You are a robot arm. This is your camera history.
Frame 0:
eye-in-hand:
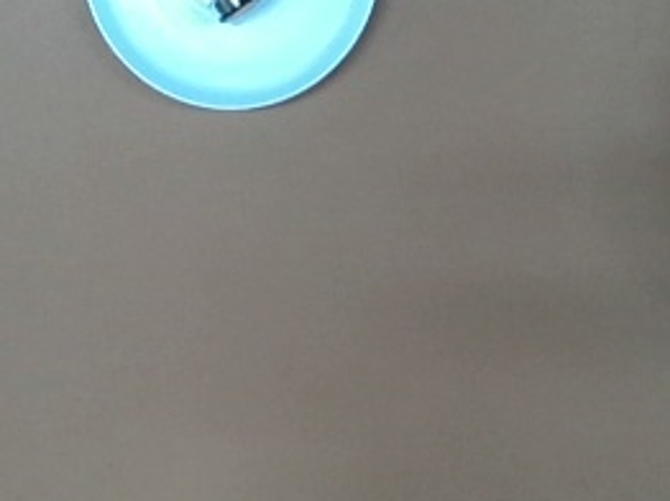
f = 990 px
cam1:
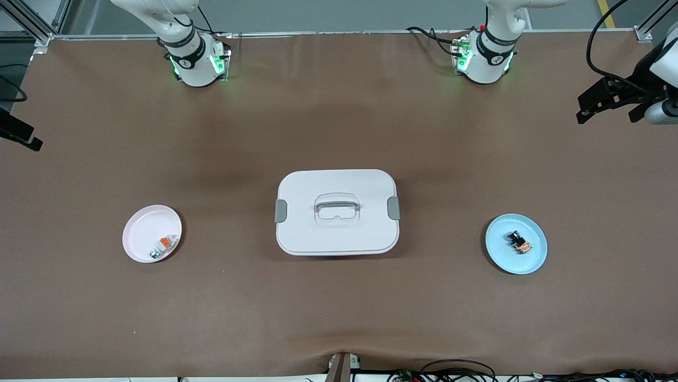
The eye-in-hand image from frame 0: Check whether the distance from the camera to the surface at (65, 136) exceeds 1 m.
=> no
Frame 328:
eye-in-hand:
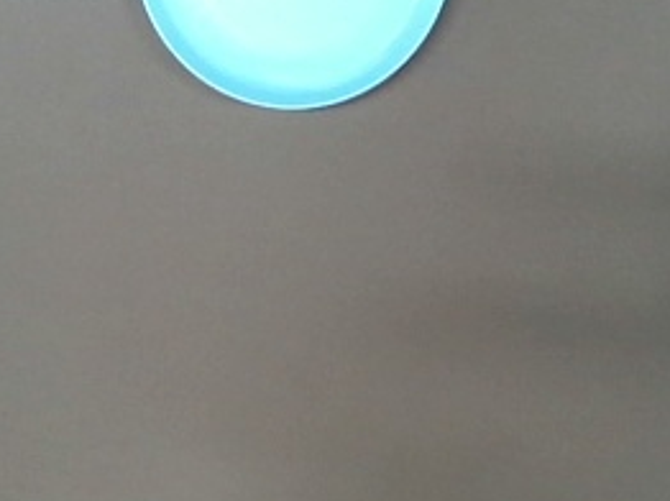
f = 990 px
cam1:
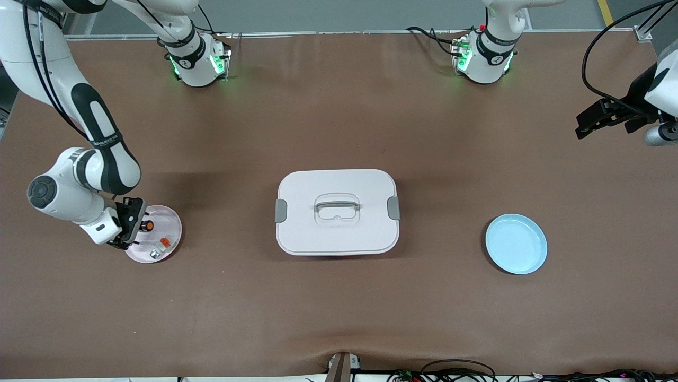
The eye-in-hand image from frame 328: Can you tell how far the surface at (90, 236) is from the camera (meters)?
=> 0.626 m
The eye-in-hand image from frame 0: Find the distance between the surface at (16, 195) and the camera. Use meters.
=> 0.652 m
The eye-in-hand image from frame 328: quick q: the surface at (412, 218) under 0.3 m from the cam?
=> no
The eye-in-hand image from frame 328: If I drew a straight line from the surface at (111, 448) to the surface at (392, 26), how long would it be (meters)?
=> 0.330 m
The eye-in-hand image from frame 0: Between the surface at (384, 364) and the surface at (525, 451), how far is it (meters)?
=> 0.115 m
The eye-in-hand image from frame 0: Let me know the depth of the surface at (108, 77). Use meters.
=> 0.636 m
